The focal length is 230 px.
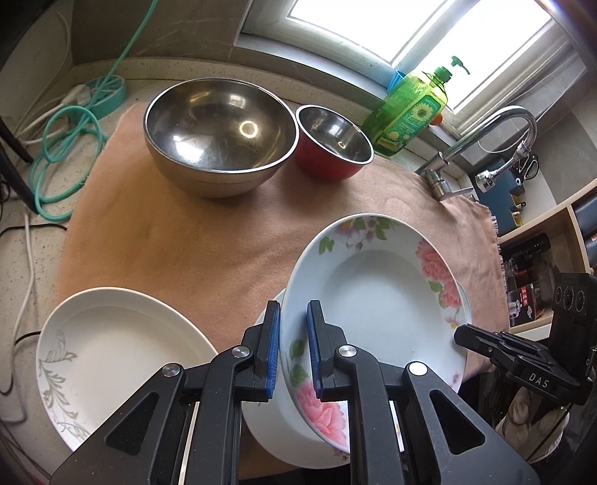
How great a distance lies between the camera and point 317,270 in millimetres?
140

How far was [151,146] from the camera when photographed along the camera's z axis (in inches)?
5.35

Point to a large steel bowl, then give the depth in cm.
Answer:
(220, 131), 20.5 cm

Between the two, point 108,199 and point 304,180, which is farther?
point 304,180

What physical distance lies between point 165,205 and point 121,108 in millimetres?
251

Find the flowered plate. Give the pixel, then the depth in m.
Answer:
[377,295], 0.170 m

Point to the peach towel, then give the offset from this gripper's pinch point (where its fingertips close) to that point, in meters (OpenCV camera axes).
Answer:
[179, 231], offset (-0.105, -0.050, 0.061)

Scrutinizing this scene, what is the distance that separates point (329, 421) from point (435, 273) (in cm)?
15.3

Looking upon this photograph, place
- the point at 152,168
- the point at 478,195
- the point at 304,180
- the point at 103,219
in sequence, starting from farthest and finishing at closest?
the point at 478,195 → the point at 304,180 → the point at 152,168 → the point at 103,219

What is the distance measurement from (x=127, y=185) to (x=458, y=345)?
353mm

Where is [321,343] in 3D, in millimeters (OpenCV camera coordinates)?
(10, 36, 83)

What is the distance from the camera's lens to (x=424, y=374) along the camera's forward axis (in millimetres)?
61

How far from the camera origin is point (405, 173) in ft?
1.300

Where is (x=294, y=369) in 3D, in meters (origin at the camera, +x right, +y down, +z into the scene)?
(0.000, 0.061, 0.105)

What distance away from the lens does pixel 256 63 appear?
0.319 metres

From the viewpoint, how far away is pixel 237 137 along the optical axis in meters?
0.212

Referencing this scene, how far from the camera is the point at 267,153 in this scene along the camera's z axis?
212mm

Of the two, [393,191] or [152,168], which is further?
[393,191]

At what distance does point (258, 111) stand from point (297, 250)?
0.157 meters

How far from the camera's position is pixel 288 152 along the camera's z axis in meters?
0.182
